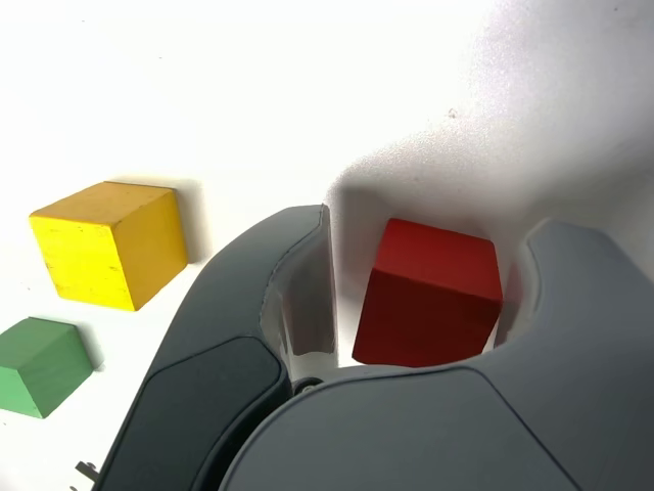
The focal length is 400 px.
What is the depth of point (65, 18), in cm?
15.6
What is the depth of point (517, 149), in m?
0.13
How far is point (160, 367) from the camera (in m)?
0.07
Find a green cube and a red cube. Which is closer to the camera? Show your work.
Green cube: at (41, 364), depth ≈ 22.8 cm
Red cube: at (429, 292), depth ≈ 11.7 cm
Comparison: 11.7 < 22.8
Answer: red cube
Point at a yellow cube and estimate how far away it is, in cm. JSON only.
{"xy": [107, 244], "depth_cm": 15.0}
